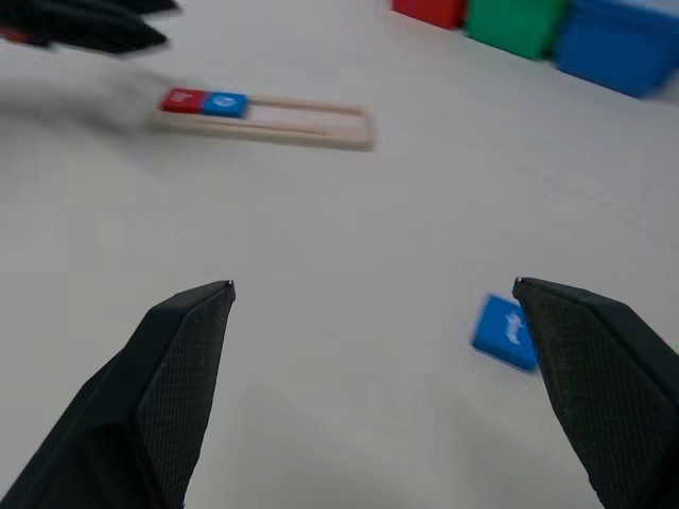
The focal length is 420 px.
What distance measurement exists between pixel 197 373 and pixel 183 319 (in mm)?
12

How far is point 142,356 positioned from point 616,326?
0.078 metres

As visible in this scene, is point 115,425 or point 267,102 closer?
point 115,425

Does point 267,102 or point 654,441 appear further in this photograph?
point 267,102

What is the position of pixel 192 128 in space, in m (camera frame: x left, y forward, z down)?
(0.104, 0.306, -0.092)

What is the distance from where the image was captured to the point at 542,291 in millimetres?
92

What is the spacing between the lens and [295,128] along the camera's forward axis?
31.3 centimetres

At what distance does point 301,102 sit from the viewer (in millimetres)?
342

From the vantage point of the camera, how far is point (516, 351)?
7.11 inches

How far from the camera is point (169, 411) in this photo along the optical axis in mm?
65

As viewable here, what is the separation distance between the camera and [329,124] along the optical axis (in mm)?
325

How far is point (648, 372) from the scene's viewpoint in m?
0.061

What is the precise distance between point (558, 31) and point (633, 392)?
1.816ft

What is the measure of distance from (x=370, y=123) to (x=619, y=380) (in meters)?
0.294

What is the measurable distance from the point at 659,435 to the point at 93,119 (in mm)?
363

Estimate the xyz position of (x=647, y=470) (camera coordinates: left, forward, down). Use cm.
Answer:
(-4.6, 6.0, 3.2)

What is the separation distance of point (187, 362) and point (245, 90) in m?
0.331

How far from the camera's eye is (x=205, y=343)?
0.083 m

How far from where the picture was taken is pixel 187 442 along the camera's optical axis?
72mm

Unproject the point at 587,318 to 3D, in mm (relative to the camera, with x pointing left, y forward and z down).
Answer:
(-46, 75, 12)
